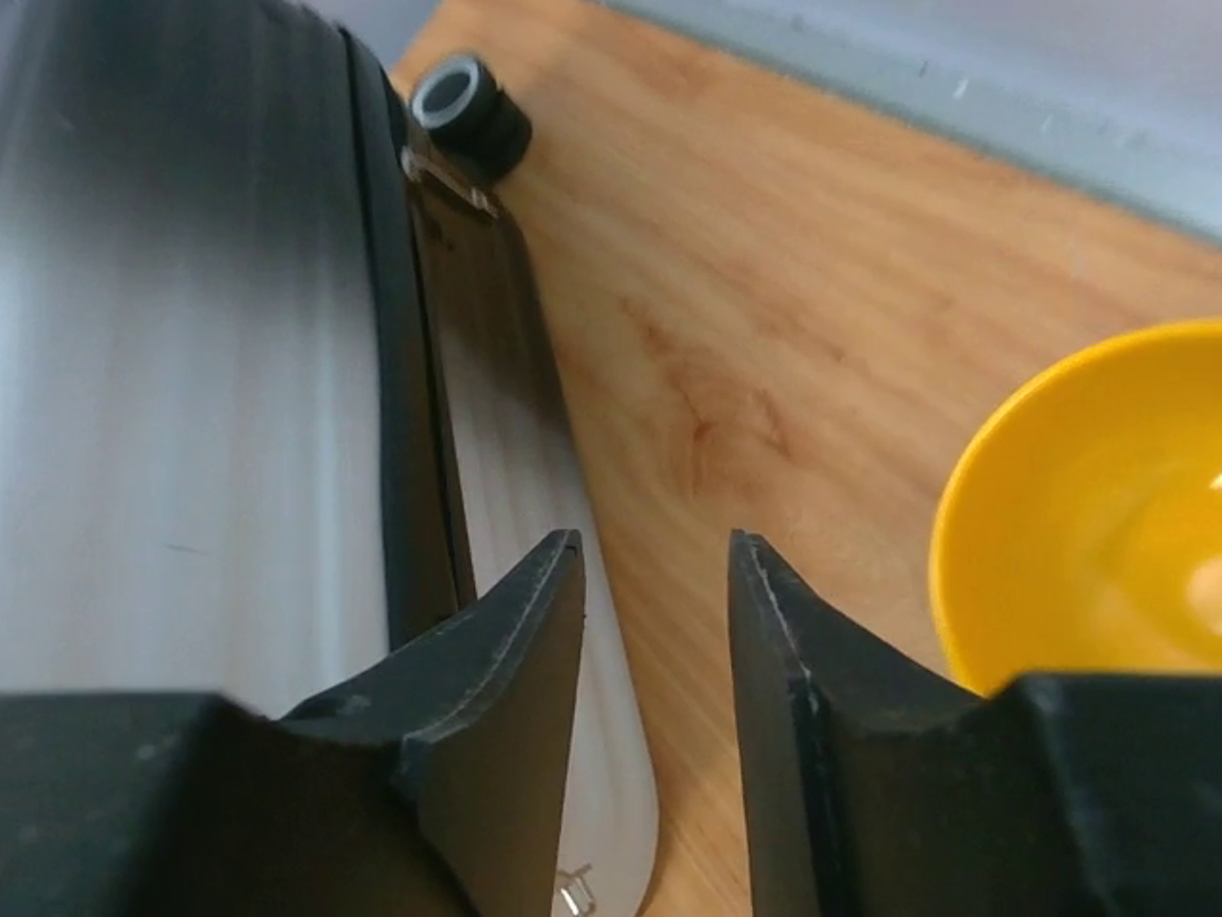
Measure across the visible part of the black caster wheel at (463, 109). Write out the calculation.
True span ~ 7.1 cm
Endpoints: (431, 70), (512, 169)
Span in pixels = sqrt((512 - 431)**2 + (169 - 70)**2) = 128 px
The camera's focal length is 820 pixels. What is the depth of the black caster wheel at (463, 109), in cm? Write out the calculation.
Distance = focal length * true span / span in pixels = 820 * 7.1 / 128 = 45.5 cm
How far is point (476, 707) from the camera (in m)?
0.071
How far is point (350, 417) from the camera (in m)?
0.212
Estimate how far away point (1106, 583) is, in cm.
20.9
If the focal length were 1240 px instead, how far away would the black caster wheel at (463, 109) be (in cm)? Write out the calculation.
Distance = focal length * true span / span in pixels = 1240 * 7.1 / 128 = 68.8 cm
